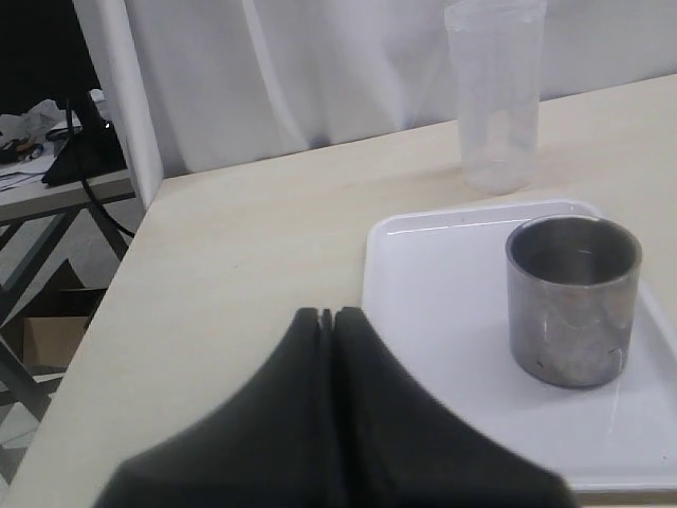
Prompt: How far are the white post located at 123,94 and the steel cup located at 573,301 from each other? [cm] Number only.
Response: 52.4

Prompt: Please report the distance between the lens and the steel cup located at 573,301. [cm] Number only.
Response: 27.5

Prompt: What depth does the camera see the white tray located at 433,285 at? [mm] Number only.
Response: 409

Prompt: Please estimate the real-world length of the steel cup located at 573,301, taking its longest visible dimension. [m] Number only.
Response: 0.100

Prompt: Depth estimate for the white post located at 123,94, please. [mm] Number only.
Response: 596

